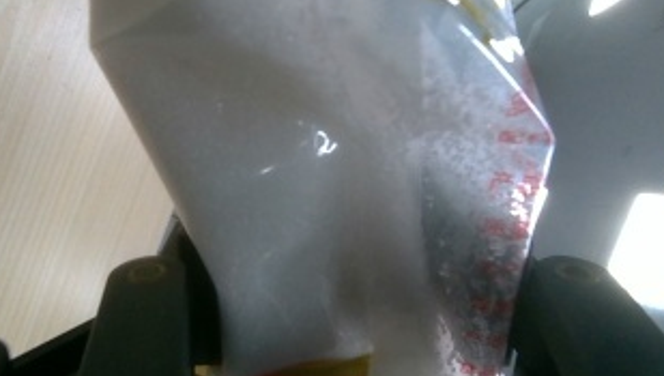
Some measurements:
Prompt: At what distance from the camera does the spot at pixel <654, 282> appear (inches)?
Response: The spot at pixel <654, 282> sits about 103.1 inches away.

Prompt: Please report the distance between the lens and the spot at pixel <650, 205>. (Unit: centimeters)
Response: It's roughly 269.2 centimeters from the lens.

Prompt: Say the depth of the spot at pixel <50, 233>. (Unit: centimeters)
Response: 29.7 centimeters, roughly.

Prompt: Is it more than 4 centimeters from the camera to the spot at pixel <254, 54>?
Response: Yes

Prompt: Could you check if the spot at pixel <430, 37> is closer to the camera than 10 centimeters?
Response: Yes

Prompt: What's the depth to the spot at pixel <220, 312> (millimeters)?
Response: Somewhere near 75 millimeters.

